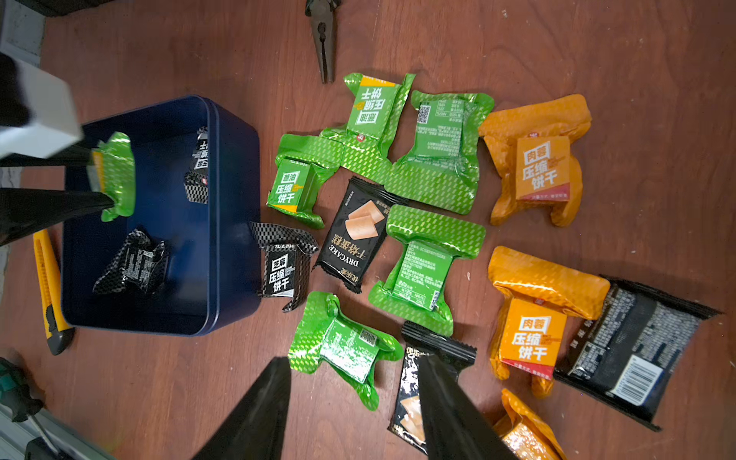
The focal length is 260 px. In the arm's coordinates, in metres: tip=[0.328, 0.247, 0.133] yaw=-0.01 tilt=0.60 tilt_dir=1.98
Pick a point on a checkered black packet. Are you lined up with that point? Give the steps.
Checkered black packet: pixel (289, 246)
Where the gripper would land if lowered straight down: (397, 310)
Gap right in the picture ≈ -0.091 m
Gap up in the picture ≈ 0.044 m
Picture right, in the arm's axes = (cos(yaw), sin(yaw)) = (cos(-0.01), sin(-0.01)) = (1.000, -0.010)
Picture up, in the arm's axes = (-sin(yaw), cos(yaw)) = (0.010, 1.000)
Move = gap right · picture right + gap up · picture up = -0.091 · (1.000, -0.010) + 0.044 · (0.010, 1.000) = (-0.091, 0.045) m
Goal = tip + move = (0.328, 0.247) + (-0.091, 0.045) = (0.237, 0.292) m
Distance to move = √((-0.091)² + 0.045²) = 0.102 m
Lined up (within 0.02 m)? 0.102 ≥ 0.02, so no
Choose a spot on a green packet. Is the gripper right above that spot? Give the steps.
Green packet: pixel (438, 238)
Where the gripper would land if lowered straight down: (397, 310)
Gap right in the picture ≈ 0.030 m
Gap up in the picture ≈ 0.050 m
Picture right, in the arm's axes = (cos(yaw), sin(yaw)) = (cos(-0.01), sin(-0.01)) = (1.000, -0.010)
Picture up, in the arm's axes = (-sin(yaw), cos(yaw)) = (0.010, 1.000)
Move = gap right · picture right + gap up · picture up = 0.030 · (1.000, -0.010) + 0.050 · (0.010, 1.000) = (0.030, 0.050) m
Goal = tip + move = (0.328, 0.247) + (0.030, 0.050) = (0.358, 0.297) m
Distance to move = √(0.030² + 0.050²) = 0.058 m
Lined up (within 0.02 m)? 0.058 ≥ 0.02, so no
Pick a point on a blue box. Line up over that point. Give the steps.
Blue box: pixel (218, 267)
Where the gripper would land if lowered straight down: (397, 310)
Gap right in the picture ≈ -0.135 m
Gap up in the picture ≈ 0.029 m
Picture right, in the arm's axes = (cos(yaw), sin(yaw)) = (cos(-0.01), sin(-0.01)) = (1.000, -0.010)
Picture up, in the arm's axes = (-sin(yaw), cos(yaw)) = (0.010, 1.000)
Move = gap right · picture right + gap up · picture up = -0.135 · (1.000, -0.010) + 0.029 · (0.010, 1.000) = (-0.135, 0.030) m
Goal = tip + move = (0.328, 0.247) + (-0.135, 0.030) = (0.193, 0.277) m
Distance to move = √((-0.135)² + 0.030²) = 0.138 m
Lined up before the move (within 0.02 m)? 0.138 ≥ 0.02, so no
